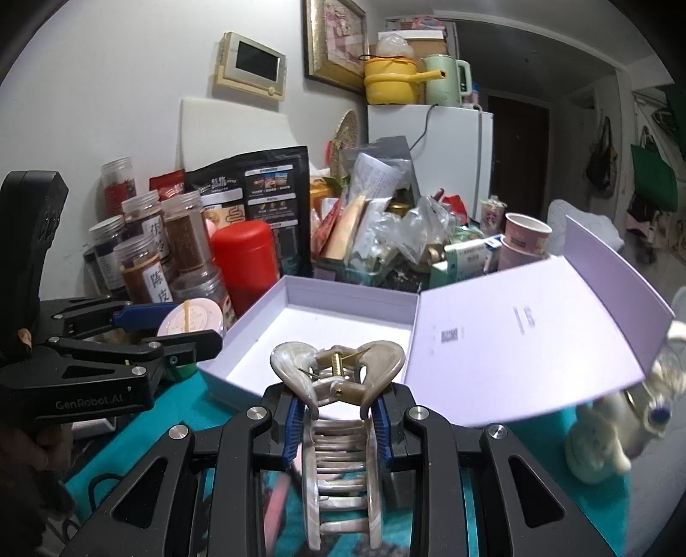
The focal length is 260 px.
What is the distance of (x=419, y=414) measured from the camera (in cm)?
7.7

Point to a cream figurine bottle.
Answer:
[600,446]

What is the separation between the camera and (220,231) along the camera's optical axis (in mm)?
378

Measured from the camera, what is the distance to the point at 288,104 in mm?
621

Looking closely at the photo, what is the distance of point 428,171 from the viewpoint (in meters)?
0.92

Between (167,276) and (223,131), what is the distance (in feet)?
1.17

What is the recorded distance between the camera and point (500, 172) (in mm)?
2884

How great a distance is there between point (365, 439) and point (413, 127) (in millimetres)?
1066

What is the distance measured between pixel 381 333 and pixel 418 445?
318 mm

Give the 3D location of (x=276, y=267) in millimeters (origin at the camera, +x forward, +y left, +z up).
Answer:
(412, 97, 40)

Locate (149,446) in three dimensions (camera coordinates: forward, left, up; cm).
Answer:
(21.2, 22.1, -18.1)

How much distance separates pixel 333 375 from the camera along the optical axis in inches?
3.96

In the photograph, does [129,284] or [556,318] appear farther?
[129,284]

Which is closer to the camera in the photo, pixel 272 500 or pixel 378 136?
pixel 272 500

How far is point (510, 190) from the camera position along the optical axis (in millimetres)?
2900

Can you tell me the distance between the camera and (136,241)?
0.787 ft

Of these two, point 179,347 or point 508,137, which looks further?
point 508,137

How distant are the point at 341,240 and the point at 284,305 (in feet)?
0.52
